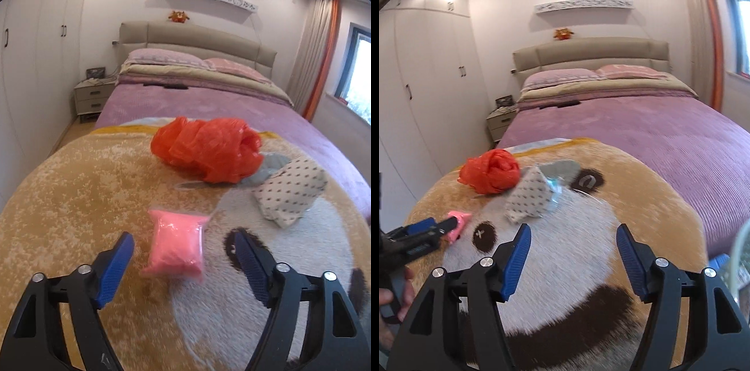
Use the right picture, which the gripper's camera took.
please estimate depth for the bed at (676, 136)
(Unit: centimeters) 70.0
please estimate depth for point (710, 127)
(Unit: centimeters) 74.1
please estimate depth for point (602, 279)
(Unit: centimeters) 16.5
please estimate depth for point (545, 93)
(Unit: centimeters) 131.7
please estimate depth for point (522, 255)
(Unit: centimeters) 9.5
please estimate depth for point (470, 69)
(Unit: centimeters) 150.5
